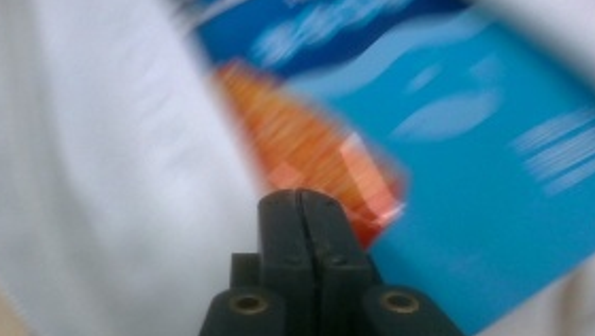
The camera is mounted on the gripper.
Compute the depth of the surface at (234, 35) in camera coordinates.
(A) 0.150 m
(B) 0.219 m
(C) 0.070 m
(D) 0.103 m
A
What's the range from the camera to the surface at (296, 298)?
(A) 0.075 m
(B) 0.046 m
A
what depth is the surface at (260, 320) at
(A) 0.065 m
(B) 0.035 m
A
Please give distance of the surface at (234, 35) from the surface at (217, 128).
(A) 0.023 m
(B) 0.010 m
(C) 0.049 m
C
